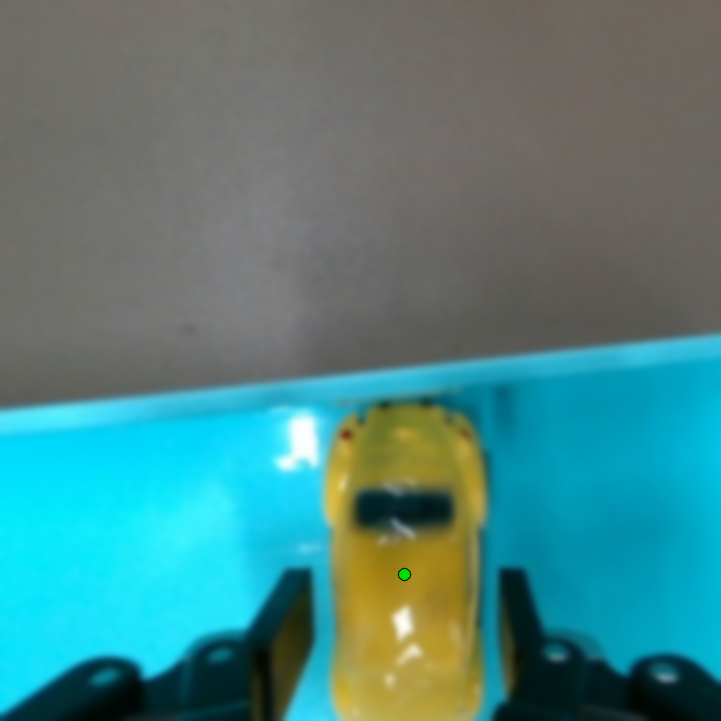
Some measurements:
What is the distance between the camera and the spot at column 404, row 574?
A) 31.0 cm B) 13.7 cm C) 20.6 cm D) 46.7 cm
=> B
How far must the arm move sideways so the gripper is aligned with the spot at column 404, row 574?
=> right: 0.2 cm
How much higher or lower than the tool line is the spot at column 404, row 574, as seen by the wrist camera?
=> up: 1.8 cm
